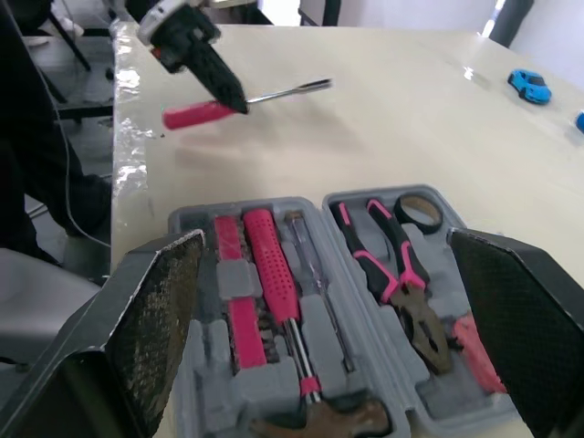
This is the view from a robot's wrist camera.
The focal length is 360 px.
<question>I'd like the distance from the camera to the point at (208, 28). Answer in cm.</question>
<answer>Approximately 31.6 centimetres</answer>
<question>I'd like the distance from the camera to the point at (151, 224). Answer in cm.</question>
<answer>Approximately 29.5 centimetres</answer>
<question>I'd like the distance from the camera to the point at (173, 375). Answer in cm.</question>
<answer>Approximately 7.6 centimetres</answer>
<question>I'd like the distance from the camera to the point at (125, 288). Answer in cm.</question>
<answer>Approximately 6.4 centimetres</answer>
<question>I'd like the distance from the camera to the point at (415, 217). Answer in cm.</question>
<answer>Approximately 30.3 centimetres</answer>
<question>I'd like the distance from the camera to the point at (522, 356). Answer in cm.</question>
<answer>Approximately 7.0 centimetres</answer>
